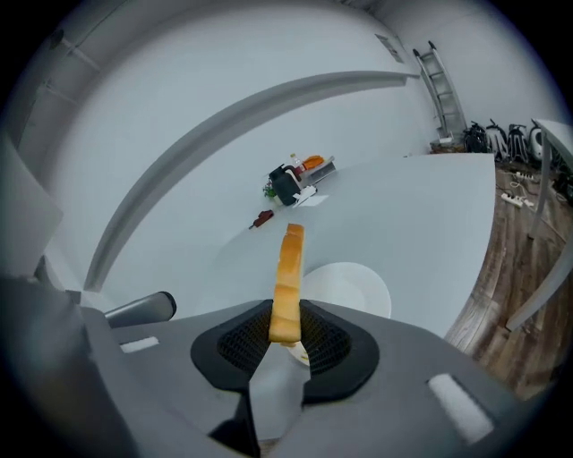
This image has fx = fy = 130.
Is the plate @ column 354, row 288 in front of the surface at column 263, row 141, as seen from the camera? yes
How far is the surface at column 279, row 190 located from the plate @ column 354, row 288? roughly 25 inches
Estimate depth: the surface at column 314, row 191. roughly 26 inches
